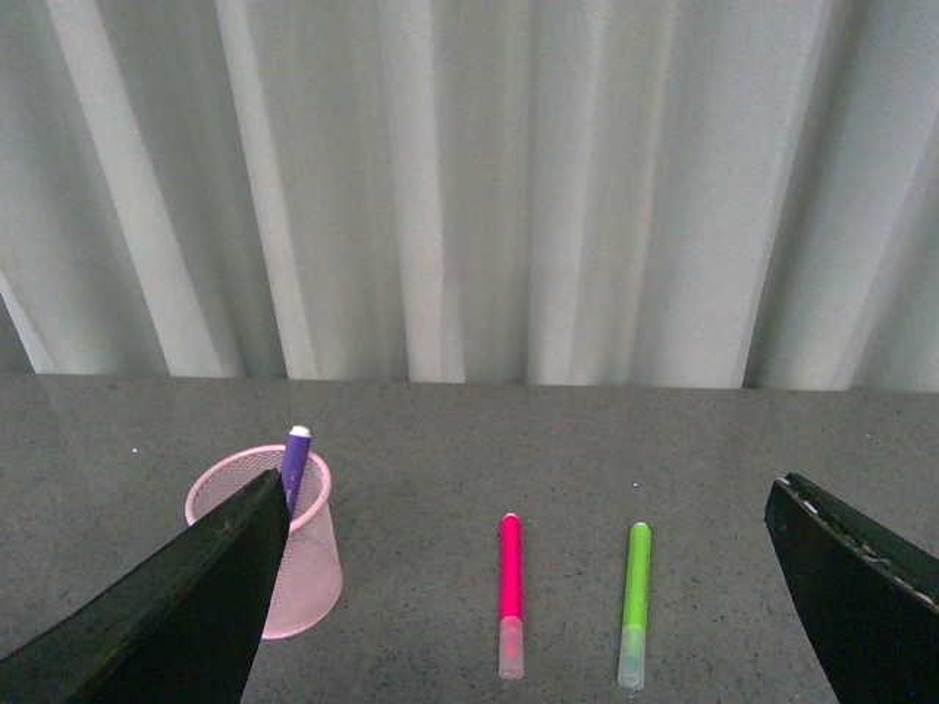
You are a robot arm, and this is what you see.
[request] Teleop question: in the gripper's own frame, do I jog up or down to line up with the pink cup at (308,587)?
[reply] In gripper coordinates, pointing straight at the pink cup at (308,587) requires the gripper to move down.
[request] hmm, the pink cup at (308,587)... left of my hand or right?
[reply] To grasp the pink cup at (308,587), the jaws have to slide left.
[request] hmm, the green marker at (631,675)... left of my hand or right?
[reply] To grasp the green marker at (631,675), the jaws have to slide right.
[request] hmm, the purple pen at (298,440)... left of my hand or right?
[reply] To grasp the purple pen at (298,440), the jaws have to slide left.
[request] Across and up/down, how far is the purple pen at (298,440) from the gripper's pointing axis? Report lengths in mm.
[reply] To center the purple pen at (298,440) on the tool axis, the gripper moves 92 mm left and 108 mm down.
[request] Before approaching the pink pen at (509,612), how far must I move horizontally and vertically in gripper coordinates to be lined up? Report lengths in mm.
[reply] The alignment correction needed for the pink pen at (509,612) in the gripper's frame is 18 mm right and 274 mm down.
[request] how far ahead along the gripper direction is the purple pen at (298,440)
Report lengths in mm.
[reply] For the fingertips to be even with the purple pen at (298,440), the arm must advance 151 mm.
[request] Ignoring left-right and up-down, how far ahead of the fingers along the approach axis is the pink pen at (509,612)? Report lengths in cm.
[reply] To be level with the pink pen at (509,612), the gripper must still advance 17.8 cm.
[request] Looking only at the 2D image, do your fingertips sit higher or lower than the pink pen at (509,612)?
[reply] The fingertips are higher in the 2D image.
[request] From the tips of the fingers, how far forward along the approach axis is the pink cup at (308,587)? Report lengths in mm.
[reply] Ignoring sideways offset, the pink cup at (308,587) is ahead of the fingertips along the gripper's pointing direction by 173 mm.
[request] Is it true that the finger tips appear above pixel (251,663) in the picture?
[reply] Yes.
